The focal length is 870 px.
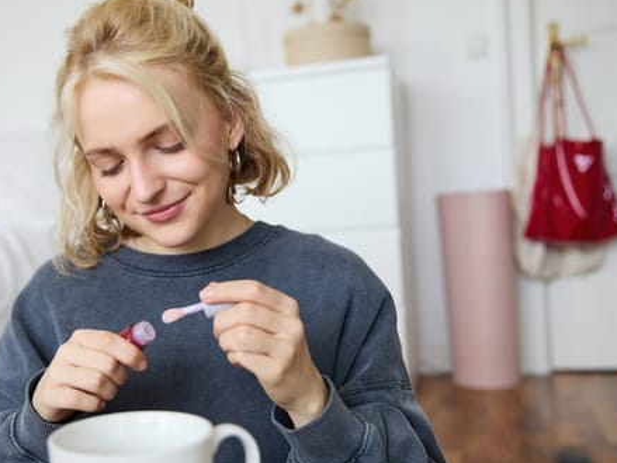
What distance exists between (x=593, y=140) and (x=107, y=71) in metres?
2.23

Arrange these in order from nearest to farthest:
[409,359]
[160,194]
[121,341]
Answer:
[121,341] < [160,194] < [409,359]

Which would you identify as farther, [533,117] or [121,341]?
[533,117]

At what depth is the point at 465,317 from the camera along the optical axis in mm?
2622

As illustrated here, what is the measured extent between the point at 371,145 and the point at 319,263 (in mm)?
1555

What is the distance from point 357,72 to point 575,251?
940 mm

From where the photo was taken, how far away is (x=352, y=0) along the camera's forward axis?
2818 millimetres

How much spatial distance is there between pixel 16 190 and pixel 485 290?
1.46 m

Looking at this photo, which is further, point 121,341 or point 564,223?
point 564,223

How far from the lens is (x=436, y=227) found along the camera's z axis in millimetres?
2842

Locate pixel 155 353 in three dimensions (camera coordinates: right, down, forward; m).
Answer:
(-0.12, 0.10, 0.68)

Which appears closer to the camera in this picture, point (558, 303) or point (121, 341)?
point (121, 341)

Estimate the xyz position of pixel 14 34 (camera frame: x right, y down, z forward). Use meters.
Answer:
(-1.10, -0.74, 3.15)

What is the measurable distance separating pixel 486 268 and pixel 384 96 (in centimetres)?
64

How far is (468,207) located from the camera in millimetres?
2591

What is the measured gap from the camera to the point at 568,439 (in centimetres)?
199

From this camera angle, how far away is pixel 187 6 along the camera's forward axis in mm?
710

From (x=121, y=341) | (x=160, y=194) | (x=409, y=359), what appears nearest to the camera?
(x=121, y=341)

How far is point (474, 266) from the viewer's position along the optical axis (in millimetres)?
2605

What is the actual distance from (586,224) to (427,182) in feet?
1.61

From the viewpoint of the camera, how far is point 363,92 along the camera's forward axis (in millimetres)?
2318

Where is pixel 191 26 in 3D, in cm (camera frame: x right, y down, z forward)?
(-9, -16, 67)

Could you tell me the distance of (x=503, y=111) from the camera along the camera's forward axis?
274cm
